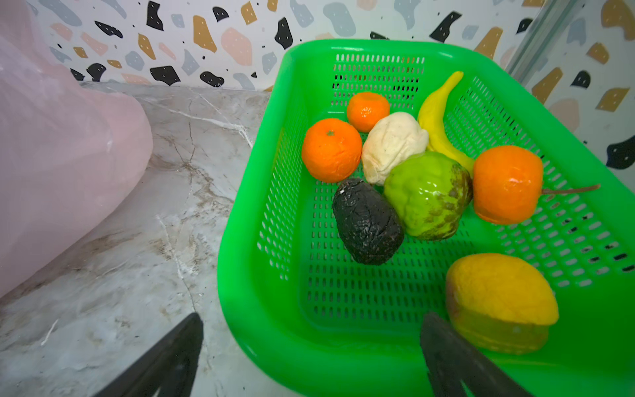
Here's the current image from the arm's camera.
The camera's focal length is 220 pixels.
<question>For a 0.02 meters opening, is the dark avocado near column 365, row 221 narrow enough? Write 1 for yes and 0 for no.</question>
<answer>0</answer>
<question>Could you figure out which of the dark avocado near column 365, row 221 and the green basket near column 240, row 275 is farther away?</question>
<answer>dark avocado</answer>
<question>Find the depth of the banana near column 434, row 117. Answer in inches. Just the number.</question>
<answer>12.2</answer>
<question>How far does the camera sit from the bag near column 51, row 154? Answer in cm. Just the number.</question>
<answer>17.3</answer>
